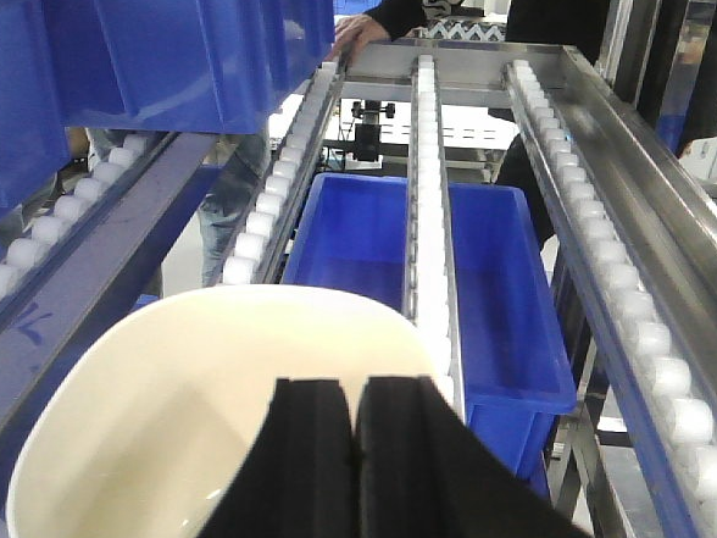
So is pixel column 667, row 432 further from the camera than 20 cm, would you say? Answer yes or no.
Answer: yes
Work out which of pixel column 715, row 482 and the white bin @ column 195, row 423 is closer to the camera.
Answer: Closer: the white bin @ column 195, row 423
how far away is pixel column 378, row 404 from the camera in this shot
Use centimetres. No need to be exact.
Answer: The depth is 10 cm.
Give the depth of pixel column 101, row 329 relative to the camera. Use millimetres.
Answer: Pixel column 101, row 329 sits about 379 mm away.
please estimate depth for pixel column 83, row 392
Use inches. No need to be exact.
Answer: Around 9 in.
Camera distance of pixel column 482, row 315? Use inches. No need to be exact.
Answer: I'd say 37 in.
